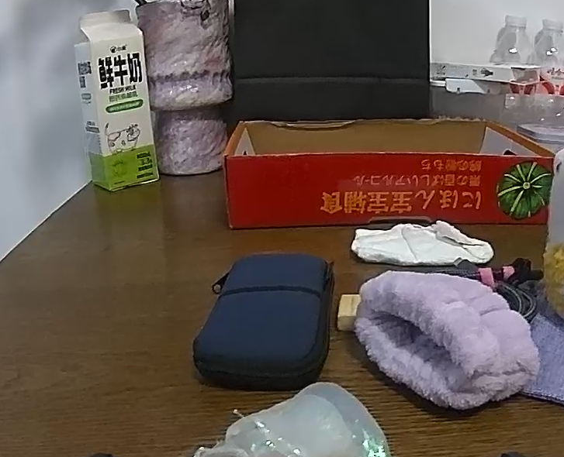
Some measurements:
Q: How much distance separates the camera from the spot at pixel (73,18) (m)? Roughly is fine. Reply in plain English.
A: From the viewpoint of this photo, the spot at pixel (73,18) is 0.82 meters away.
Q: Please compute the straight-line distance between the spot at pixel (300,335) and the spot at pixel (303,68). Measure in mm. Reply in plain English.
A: The distance separating the spot at pixel (300,335) and the spot at pixel (303,68) is roughly 505 millimeters.
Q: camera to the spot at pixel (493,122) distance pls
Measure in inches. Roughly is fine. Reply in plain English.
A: The distance between the lens and the spot at pixel (493,122) is 30 inches.
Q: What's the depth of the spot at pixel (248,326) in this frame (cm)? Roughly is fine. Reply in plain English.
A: In camera coordinates, the spot at pixel (248,326) has a depth of 32 centimeters.
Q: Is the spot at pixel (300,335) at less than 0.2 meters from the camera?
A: no
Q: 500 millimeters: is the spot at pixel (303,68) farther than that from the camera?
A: yes
